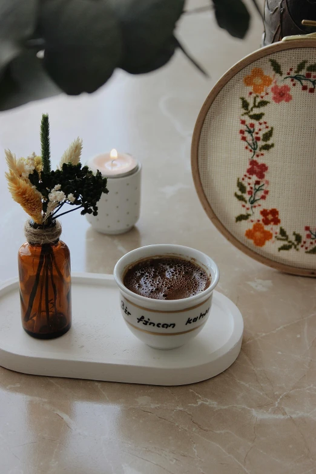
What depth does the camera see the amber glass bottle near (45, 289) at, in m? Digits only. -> 0.638
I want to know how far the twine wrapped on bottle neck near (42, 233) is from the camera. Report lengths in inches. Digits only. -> 24.5
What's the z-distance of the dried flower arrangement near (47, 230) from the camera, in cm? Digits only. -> 62.2
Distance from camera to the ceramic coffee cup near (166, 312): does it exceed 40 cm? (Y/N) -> Y
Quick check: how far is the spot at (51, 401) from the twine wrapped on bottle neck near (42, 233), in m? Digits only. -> 0.113
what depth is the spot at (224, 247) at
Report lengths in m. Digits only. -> 0.790
